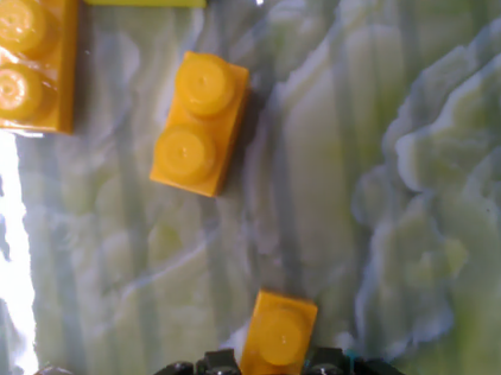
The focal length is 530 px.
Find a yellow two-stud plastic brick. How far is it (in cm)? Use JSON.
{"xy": [197, 140], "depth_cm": 22.9}
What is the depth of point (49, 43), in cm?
25.6
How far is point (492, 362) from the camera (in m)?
0.294
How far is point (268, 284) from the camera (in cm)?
28.9
